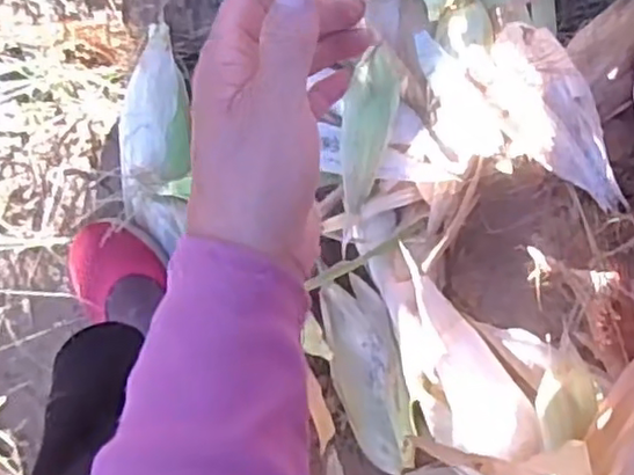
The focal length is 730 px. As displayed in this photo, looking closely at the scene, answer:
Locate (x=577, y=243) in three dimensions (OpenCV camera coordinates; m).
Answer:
(0.262, 0.007, 0.713)

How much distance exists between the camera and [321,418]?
76.2 cm

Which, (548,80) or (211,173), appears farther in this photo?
(548,80)

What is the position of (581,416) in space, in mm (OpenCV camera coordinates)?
(238, 160, 654)

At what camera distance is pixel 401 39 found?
2.394 ft

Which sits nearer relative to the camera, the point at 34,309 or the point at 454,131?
the point at 454,131

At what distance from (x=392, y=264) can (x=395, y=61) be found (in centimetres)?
20.4

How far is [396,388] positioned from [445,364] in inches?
4.12

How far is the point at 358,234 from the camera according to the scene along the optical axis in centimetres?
74.4

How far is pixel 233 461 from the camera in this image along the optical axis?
0.929 feet

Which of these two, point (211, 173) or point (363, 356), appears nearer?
point (211, 173)

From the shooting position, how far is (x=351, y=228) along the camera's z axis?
0.743 m

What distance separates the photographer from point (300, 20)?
0.950ft

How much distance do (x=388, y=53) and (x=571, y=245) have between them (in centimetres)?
26.7

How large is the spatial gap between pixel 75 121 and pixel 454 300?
45.3 cm

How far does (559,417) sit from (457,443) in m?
0.099

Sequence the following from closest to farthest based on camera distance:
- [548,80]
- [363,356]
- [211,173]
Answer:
[211,173]
[548,80]
[363,356]

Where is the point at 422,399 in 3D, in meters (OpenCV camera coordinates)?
(0.106, 0.157, 0.735)

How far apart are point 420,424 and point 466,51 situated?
37.3 centimetres

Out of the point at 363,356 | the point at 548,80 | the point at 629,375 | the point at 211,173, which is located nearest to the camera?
the point at 211,173

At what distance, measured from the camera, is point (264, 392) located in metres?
0.291

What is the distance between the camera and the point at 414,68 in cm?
72.4

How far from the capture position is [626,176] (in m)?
0.716
